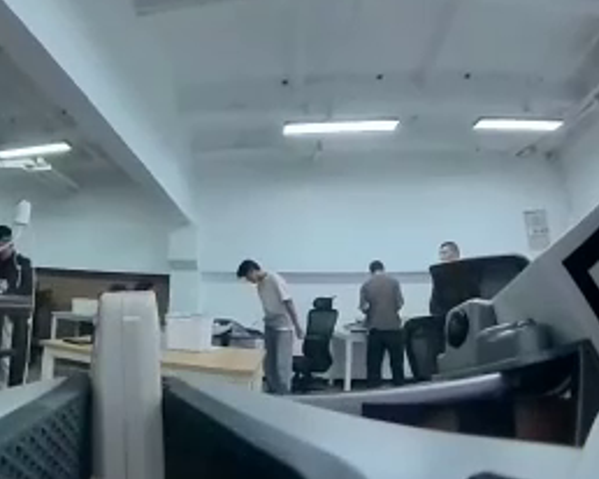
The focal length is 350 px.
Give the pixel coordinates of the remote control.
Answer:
(128, 456)

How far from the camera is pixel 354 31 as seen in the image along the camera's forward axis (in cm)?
301.7

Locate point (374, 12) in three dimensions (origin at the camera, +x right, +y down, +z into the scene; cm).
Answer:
(77.1, -183.8, 285.0)

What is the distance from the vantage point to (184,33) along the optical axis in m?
2.665

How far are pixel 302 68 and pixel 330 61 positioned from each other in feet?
0.897

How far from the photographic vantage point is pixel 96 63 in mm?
1594

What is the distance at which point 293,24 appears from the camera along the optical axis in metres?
2.829

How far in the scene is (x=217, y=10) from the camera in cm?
252.2

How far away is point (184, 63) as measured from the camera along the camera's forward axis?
299.9cm

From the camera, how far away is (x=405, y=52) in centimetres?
335.2

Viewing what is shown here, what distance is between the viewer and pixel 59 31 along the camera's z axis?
121.6cm

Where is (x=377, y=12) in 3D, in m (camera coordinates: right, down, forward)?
(0.793, -1.842, 2.859)
